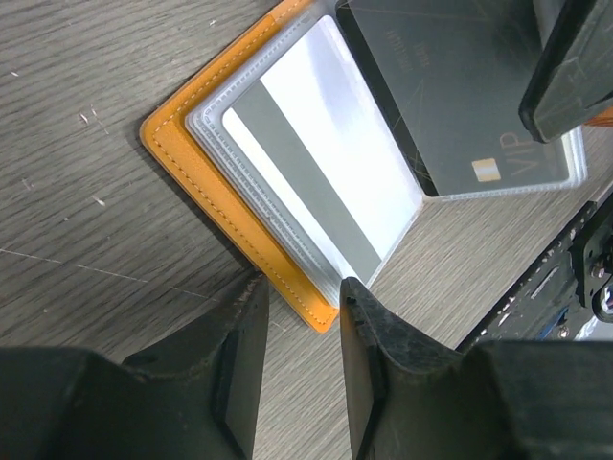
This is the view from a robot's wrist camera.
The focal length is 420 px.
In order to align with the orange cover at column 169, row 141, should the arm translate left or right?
Hmm, left.
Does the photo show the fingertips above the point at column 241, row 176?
No.
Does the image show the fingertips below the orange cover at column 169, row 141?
Yes.
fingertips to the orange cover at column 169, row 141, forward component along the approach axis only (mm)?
Close to 12 mm.
